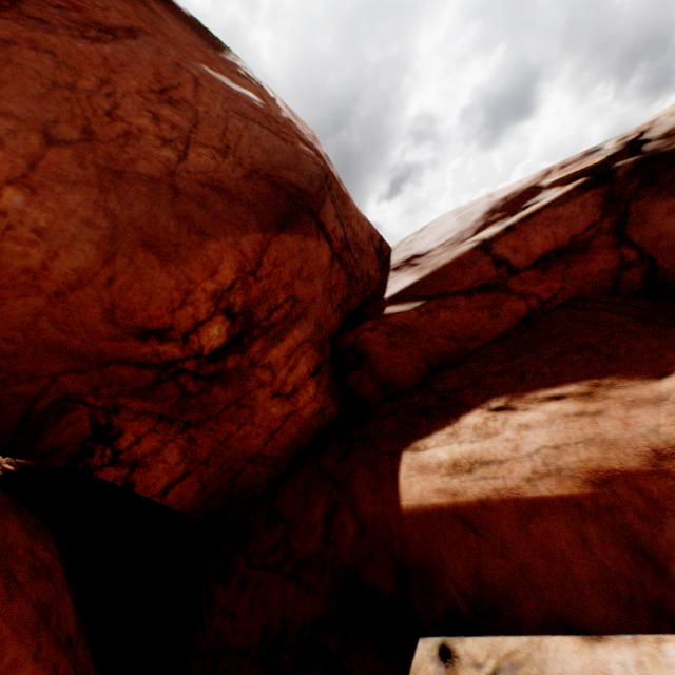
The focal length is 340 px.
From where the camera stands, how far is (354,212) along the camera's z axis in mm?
10031

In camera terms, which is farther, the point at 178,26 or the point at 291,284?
the point at 178,26

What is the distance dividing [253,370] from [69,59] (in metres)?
5.66

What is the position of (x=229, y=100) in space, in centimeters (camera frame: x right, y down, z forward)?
(-219, -481, 685)

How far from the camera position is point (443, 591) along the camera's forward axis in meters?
4.15

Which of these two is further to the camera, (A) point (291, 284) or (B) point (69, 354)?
(A) point (291, 284)

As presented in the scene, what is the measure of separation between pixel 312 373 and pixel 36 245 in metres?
4.70

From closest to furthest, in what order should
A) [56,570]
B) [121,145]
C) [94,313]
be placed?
[56,570]
[94,313]
[121,145]

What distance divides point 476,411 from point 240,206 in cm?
551

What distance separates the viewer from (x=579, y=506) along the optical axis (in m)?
4.04

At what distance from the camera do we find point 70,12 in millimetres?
5668

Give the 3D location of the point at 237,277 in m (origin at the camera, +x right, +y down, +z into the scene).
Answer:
(-1.69, -1.01, 5.71)

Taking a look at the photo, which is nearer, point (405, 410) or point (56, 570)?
point (56, 570)

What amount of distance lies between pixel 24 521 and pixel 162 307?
2.97 meters

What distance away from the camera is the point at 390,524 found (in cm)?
474

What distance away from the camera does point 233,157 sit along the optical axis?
635cm

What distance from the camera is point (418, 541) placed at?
4516mm

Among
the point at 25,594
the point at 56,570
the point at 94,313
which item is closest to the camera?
the point at 25,594

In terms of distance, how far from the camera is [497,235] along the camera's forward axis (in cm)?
798

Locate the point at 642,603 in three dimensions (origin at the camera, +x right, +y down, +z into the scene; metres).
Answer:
(3.08, 2.69, 3.40)

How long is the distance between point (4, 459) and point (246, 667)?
117 feet

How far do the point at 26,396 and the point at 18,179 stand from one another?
299 cm

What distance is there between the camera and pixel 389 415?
21.4 feet
